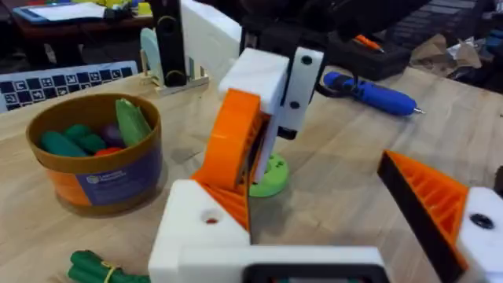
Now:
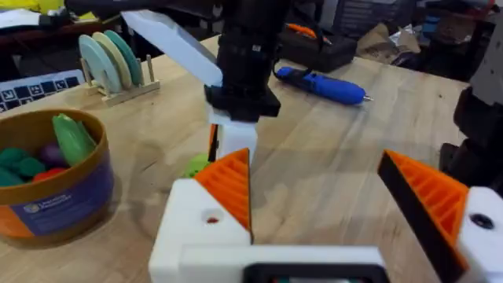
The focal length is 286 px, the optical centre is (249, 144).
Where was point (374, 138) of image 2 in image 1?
[422, 152]
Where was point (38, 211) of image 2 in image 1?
[98, 183]
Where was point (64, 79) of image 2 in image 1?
[120, 68]
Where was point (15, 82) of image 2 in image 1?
[77, 68]
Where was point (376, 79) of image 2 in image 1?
[429, 92]
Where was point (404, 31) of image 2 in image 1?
[464, 44]
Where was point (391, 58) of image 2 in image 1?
[447, 71]
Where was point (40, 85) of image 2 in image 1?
[98, 72]
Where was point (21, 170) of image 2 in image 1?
[86, 145]
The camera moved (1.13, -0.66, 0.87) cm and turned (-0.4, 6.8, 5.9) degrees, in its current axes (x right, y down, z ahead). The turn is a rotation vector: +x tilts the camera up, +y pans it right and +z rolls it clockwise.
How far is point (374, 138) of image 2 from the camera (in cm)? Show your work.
Match in image 1: (422, 152)
Lens distortion: small
Without the rotation = (422, 152) rotated by (0.4, -6.8, -5.9) degrees = (378, 135)
Disparity in x = 378 - 374 = 4 px, too small to triangulate
Depth ≈ 52.9 cm
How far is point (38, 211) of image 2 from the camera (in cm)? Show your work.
Match in image 1: (98, 183)
Lens distortion: small
Without the rotation = (98, 183) rotated by (0.4, -6.8, -5.9) degrees = (57, 202)
Disparity in x = 57 - 38 = 19 px
Pixels from centre = 57 - 249 = -192 px
Depth = (focal length * move right - pixels from centre * move ahead) / disparity = (286 * 1.13 - (-192) * 0.87) / 19 = (323.18 - (-167.04)) / 19 = 490.22 / 19 = 25.8 cm
